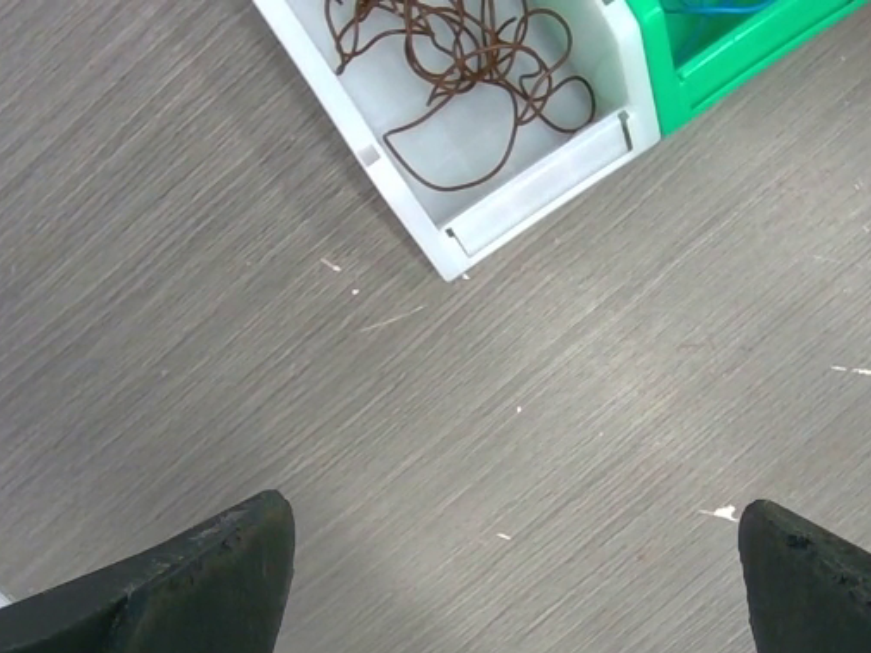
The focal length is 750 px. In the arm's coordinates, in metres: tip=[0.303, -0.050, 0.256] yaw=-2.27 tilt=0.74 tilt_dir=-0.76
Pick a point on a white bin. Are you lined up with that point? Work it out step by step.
White bin: pixel (468, 223)
Spot straight below the gripper: (497, 392)
Offset right in the picture ≈ -0.013 m
Offset up in the picture ≈ 0.081 m
Picture right, in the arm's axes = (cos(yaw), sin(yaw)) = (cos(-2.27), sin(-2.27)) = (-0.644, -0.765)
Picture up, in the arm's axes = (-sin(yaw), cos(yaw)) = (0.765, -0.644)
Move = offset right × picture right + offset up × picture up = -0.013 × (-0.644, -0.765) + 0.081 × (0.765, -0.644) = (0.070, -0.042) m
Target = tip + move = (0.303, -0.050) + (0.070, -0.042) = (0.373, -0.092) m
Distance to move = √(0.070² + (-0.042)²) = 0.082 m
Lined up (within 0.02 m)? 0.082 ≥ 0.02, so no
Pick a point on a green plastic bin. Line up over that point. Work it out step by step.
Green plastic bin: pixel (706, 50)
Spot straight below the gripper: (497, 392)
Offset right in the picture ≈ 0.092 m
Offset up in the picture ≈ 0.155 m
Picture right, in the arm's axes = (cos(yaw), sin(yaw)) = (cos(-2.27), sin(-2.27)) = (-0.644, -0.765)
Picture up, in the arm's axes = (-sin(yaw), cos(yaw)) = (0.765, -0.644)
Move = offset right × picture right + offset up × picture up = 0.092 × (-0.644, -0.765) + 0.155 × (0.765, -0.644) = (0.059, -0.170) m
Target = tip + move = (0.303, -0.050) + (0.059, -0.170) = (0.362, -0.220) m
Distance to move = √(0.059² + (-0.170)²) = 0.180 m
Lined up before the move (within 0.02 m)? 0.180 ≥ 0.02, so no
